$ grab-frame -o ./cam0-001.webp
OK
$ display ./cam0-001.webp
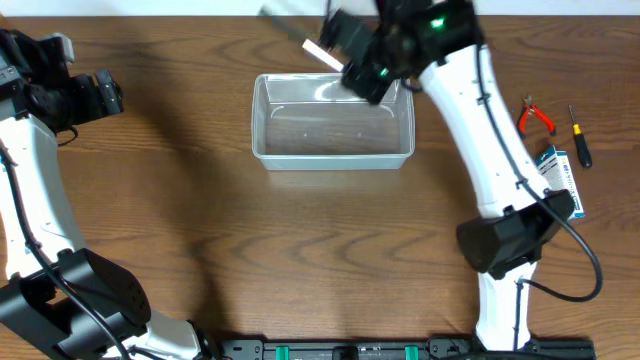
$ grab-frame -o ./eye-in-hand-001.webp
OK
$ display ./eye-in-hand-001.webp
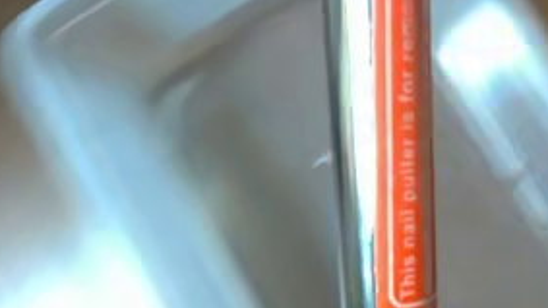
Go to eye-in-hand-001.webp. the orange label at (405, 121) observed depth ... 0.06 m
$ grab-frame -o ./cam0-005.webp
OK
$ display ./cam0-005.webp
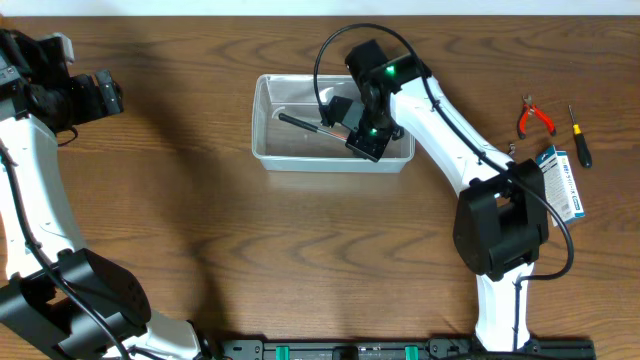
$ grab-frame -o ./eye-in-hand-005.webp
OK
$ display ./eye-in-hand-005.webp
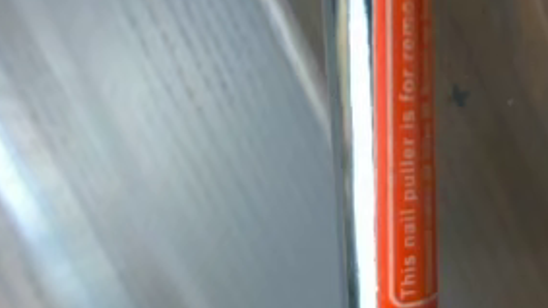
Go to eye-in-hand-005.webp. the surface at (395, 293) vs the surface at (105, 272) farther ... the surface at (105, 272)
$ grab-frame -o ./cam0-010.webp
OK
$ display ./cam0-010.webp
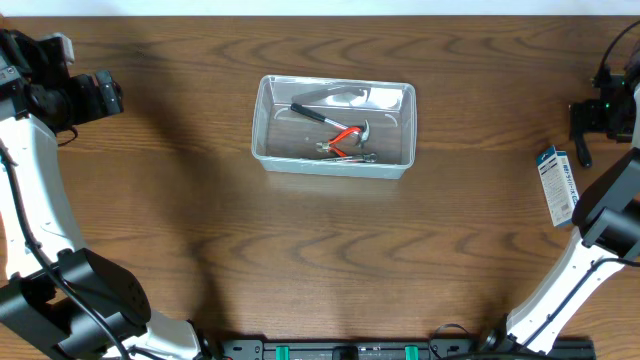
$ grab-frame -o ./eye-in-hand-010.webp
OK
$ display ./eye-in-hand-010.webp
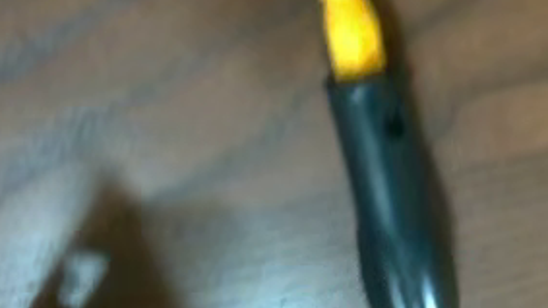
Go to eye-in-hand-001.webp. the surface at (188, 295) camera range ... 0.35 m
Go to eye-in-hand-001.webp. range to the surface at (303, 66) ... 0.36 m
